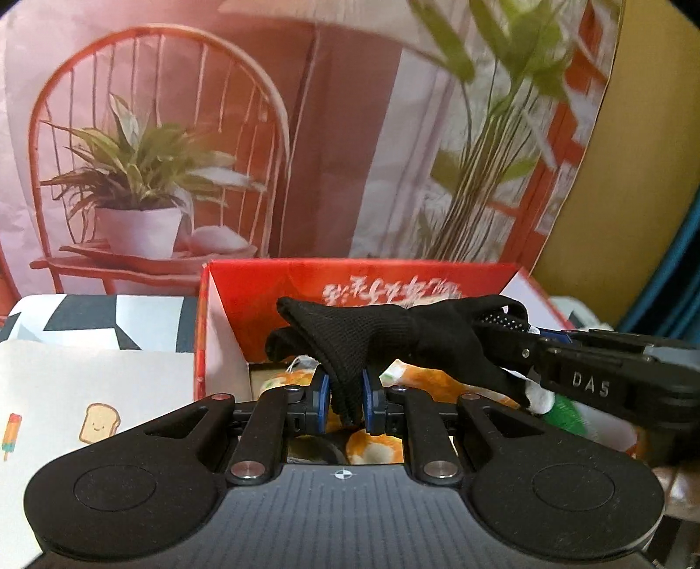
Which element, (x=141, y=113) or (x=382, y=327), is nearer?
(x=382, y=327)

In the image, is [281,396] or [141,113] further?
[141,113]

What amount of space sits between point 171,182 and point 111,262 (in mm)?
180

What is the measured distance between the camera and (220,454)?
7.4 centimetres

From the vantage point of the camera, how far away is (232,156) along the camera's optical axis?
36.5 cm

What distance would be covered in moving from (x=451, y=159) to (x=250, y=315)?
34.5 cm

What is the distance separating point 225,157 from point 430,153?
269 mm

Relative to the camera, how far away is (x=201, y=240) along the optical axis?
0.435 metres

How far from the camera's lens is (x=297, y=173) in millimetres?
397

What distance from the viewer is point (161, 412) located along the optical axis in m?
0.251

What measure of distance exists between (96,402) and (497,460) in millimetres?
328

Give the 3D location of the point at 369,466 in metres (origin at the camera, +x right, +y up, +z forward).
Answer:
(0.006, -0.035, 0.061)

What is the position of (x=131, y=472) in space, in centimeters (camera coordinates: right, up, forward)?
(-4.3, -3.6, 5.0)

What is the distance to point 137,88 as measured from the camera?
0.898 feet

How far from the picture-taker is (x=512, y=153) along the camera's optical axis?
41.0 cm

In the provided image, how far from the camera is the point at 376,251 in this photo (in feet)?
1.643

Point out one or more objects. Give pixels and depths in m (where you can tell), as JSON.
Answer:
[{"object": "printed backdrop", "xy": [306, 131], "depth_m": 0.361}, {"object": "tablecloth", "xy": [88, 394], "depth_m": 0.238}, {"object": "blue curtain", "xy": [674, 272]}, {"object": "open red box", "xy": [263, 302], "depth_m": 0.249}, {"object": "black glove", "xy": [372, 337]}, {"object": "potted plant", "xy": [136, 184], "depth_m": 0.357}]

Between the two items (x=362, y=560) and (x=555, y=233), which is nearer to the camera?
(x=362, y=560)
